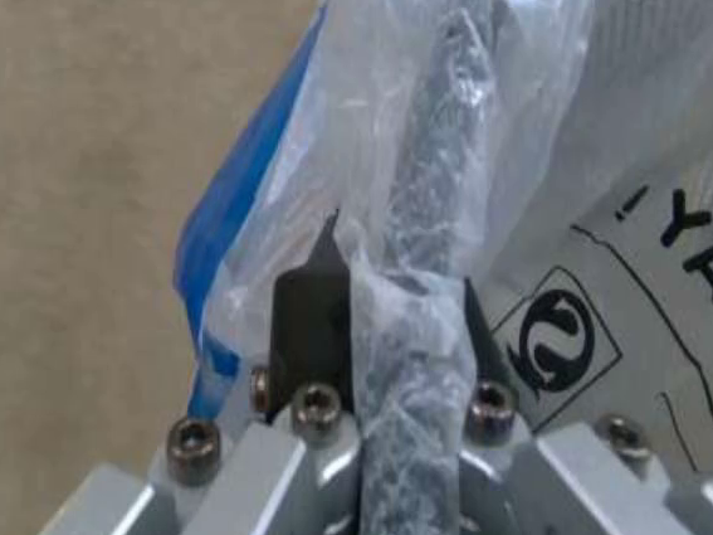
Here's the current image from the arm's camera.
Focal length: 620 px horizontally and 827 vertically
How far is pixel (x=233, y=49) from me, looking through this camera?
The depth is 19.5 inches.

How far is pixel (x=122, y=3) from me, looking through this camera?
The depth is 19.4 inches.

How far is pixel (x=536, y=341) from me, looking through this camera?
The depth is 10.7 inches.

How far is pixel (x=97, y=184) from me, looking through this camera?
The depth is 17.2 inches.

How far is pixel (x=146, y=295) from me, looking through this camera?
The depth is 16.4 inches.

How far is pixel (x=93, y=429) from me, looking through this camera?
The depth is 15.0 inches.

